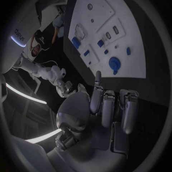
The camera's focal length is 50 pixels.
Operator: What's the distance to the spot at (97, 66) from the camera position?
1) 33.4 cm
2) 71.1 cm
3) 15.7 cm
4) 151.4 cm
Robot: 1
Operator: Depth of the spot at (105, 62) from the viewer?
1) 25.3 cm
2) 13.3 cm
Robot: 1
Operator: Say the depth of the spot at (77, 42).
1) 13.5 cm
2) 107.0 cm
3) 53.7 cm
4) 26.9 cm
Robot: 4
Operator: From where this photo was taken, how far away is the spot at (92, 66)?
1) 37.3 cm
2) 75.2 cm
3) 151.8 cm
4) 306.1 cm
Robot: 1
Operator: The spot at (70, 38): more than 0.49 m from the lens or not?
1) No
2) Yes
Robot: 1
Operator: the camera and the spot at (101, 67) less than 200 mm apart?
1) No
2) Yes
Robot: 1
